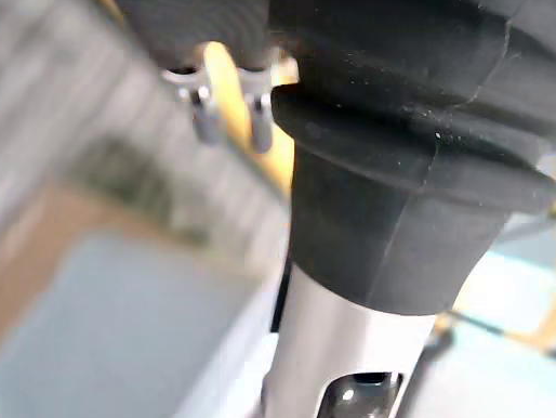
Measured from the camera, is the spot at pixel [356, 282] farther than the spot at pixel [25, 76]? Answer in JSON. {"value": false}
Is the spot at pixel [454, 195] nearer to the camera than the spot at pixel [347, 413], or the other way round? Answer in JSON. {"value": "spot at pixel [454, 195]"}
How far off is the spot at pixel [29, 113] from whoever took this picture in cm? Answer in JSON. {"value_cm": 44.8}
